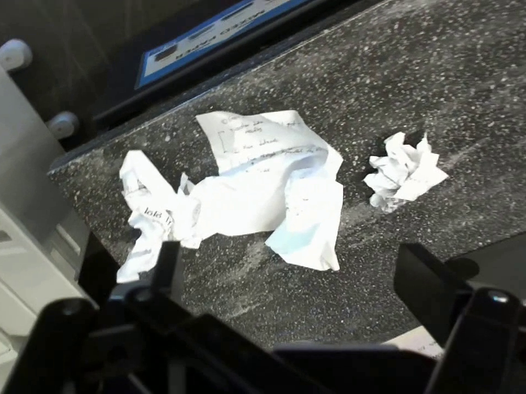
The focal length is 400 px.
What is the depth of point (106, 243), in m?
0.461
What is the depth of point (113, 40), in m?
1.168
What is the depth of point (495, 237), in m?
0.517
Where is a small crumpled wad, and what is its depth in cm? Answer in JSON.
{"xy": [404, 174], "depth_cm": 42.9}
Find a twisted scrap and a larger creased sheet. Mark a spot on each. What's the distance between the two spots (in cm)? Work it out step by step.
Twisted scrap: pixel (154, 210), depth ≈ 37.4 cm
Larger creased sheet: pixel (245, 202), depth ≈ 40.1 cm
Offset across the image ≈ 8.7 cm
Depth offset = 40.1 − 37.4 = 2.7 cm
Total distance = √(offset across the image² + depth offset²) = √(8.7² + 2.7²) = 9.1 cm
